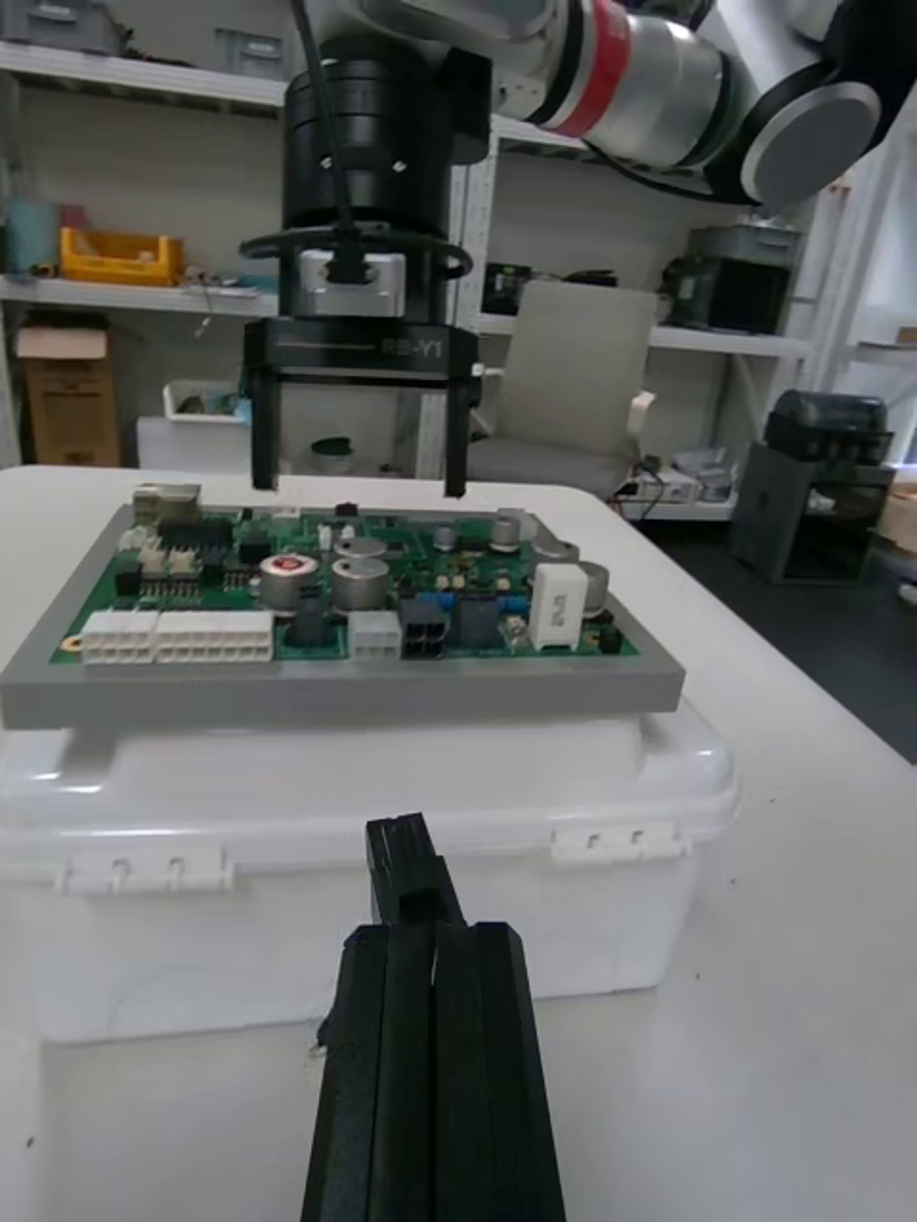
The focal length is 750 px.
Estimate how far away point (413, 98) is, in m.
0.34
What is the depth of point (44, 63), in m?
2.27
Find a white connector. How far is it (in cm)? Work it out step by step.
Location: (104, 638)
Endpoints: (83, 637), (153, 637)
Apparent size = 153 − 83 = 70 px
Real size ≈ 1.9 cm
Distance = focal length × real size / apparent size = 750 × 1.9 / 70 = 20.4 cm
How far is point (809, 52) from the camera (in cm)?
39.1
